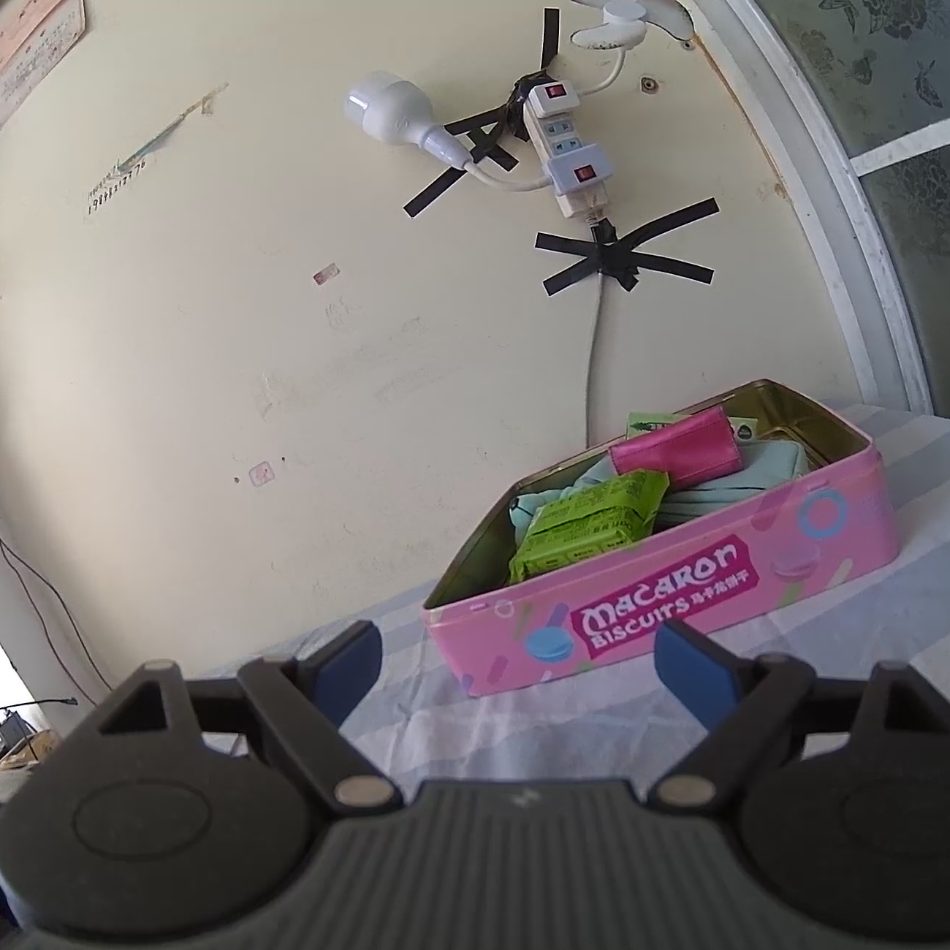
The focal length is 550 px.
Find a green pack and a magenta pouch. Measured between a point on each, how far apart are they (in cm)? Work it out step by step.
Green pack: pixel (584, 522), depth: about 37.3 cm
Magenta pouch: pixel (679, 446), depth: about 38.7 cm
Difference in the image plane: about 9.2 cm
Depth difference = 38.7 - 37.3 = 1.4 cm
Total distance = sqrt(difference in the image plane^2 + depth difference^2) = sqrt(9.2^2 + 1.4^2) = 9.3 cm
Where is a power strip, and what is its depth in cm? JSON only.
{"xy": [570, 153], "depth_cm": 45.5}
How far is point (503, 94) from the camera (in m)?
0.49
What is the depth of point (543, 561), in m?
0.38
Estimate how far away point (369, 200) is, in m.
0.52
